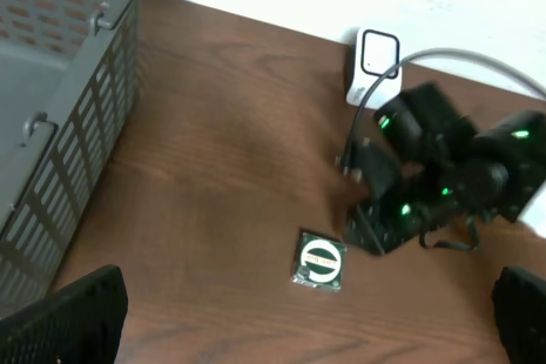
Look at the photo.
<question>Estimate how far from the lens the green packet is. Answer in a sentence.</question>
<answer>Its depth is about 0.524 m.</answer>
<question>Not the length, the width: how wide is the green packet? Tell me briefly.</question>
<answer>Around 0.065 m, I'd say.</answer>
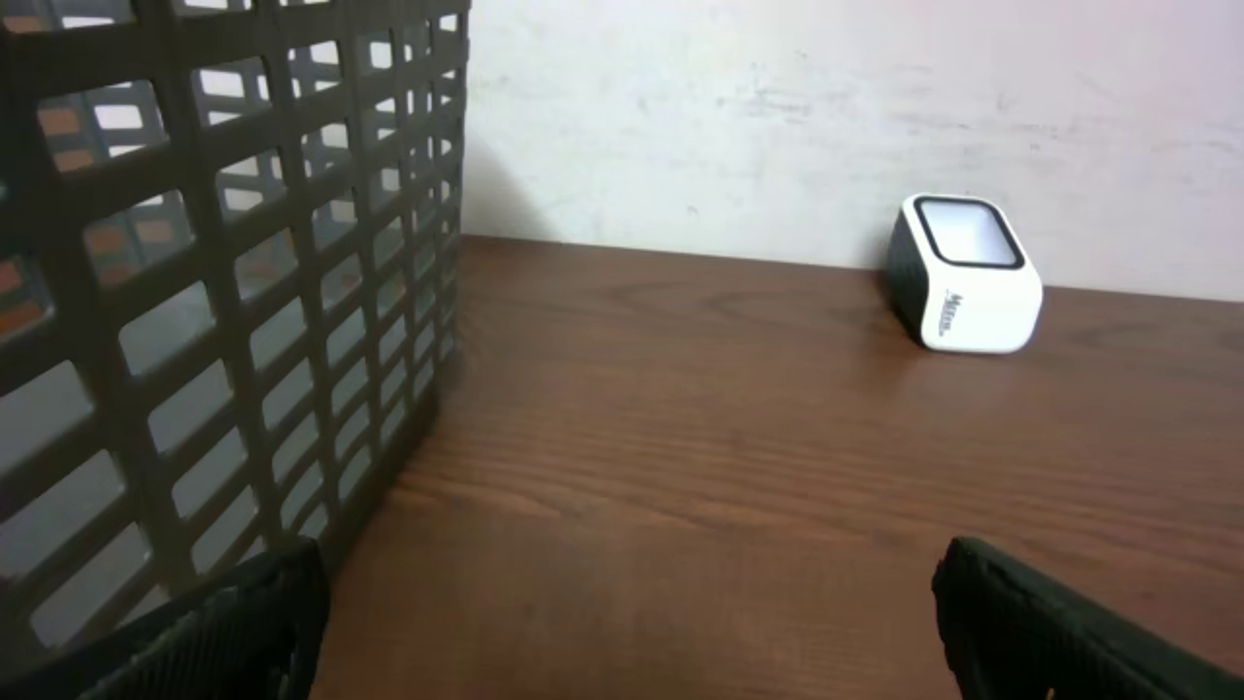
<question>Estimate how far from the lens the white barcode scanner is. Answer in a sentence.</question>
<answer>Its depth is about 0.463 m.</answer>
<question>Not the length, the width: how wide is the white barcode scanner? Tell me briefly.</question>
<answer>Around 0.114 m, I'd say.</answer>
